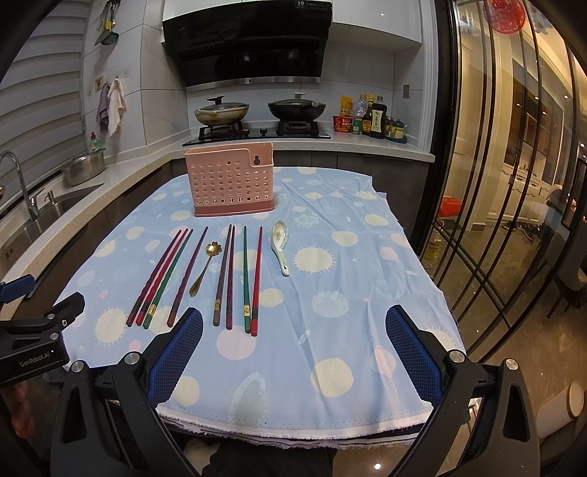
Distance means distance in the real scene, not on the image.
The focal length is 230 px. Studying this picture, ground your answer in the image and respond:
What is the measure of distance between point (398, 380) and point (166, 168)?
1.119m

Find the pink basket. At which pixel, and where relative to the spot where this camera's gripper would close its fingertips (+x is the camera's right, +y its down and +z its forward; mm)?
[231, 180], offset (-131, -173, 314)

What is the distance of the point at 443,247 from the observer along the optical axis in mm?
1068

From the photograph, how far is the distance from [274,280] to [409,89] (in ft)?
4.677

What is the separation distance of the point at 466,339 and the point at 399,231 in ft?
3.100

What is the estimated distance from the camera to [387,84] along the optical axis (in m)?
1.197

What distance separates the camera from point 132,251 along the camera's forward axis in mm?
368

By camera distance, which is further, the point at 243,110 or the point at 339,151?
the point at 243,110

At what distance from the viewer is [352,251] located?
0.386 m

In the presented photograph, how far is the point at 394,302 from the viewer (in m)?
0.289

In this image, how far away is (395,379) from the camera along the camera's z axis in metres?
0.198

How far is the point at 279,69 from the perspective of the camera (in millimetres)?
1083

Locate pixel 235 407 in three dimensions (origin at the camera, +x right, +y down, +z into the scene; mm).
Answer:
(-58, 156, 175)

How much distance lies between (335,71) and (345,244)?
1394 mm

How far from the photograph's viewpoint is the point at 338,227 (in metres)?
0.447

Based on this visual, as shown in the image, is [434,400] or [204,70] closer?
[434,400]

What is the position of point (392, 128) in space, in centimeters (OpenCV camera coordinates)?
(57.4, -70.0, 113.0)

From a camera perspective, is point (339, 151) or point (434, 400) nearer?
point (434, 400)
